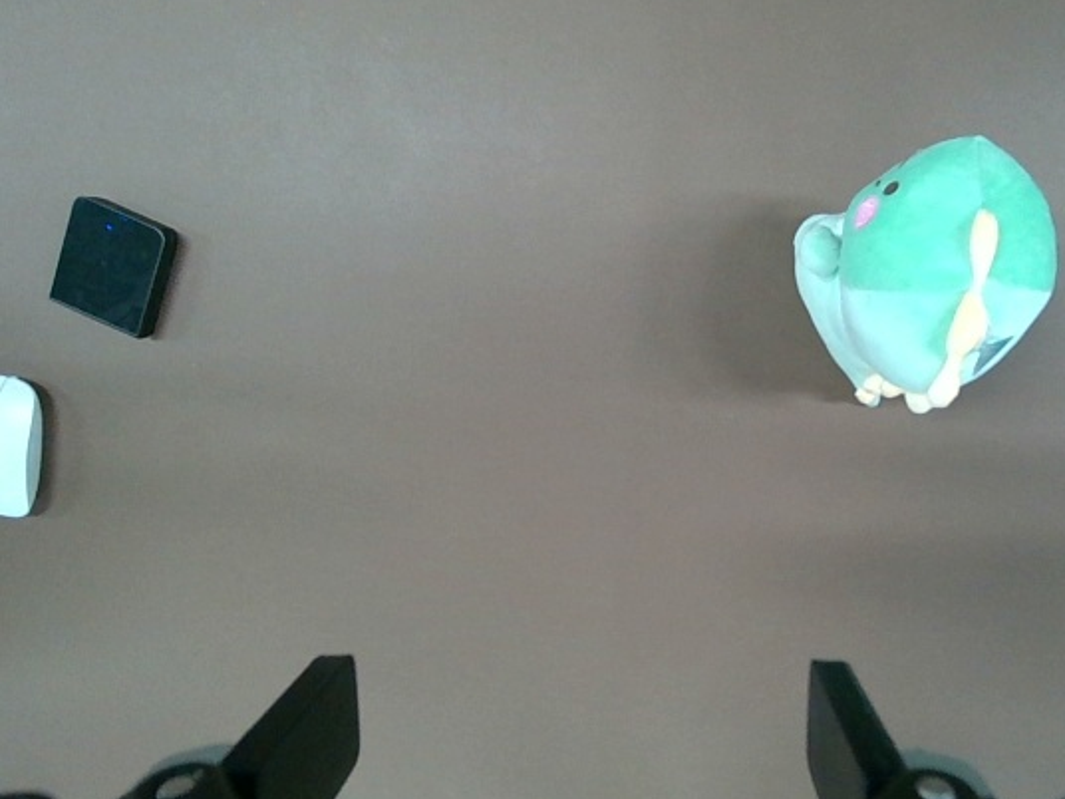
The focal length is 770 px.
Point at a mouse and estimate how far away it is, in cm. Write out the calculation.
Location: (16, 446)
Endpoints: (22, 378), (22, 517)
Size in pixels = 517 - 378 = 139 px
Real size ~ 10.8 cm
Distance from the camera = focal length * real size / size in pixels = 770 * 10.8 / 139 = 59.8 cm
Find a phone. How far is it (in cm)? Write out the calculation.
Location: (114, 265)
Endpoints: (97, 321), (130, 211)
Size in pixels = sqrt((130 - 97)**2 + (321 - 211)**2) = 115 px
Real size ~ 8.6 cm
Distance from the camera = focal length * real size / size in pixels = 770 * 8.6 / 115 = 57.6 cm
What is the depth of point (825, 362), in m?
0.543
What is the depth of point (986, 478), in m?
0.547
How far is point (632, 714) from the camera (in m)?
0.594
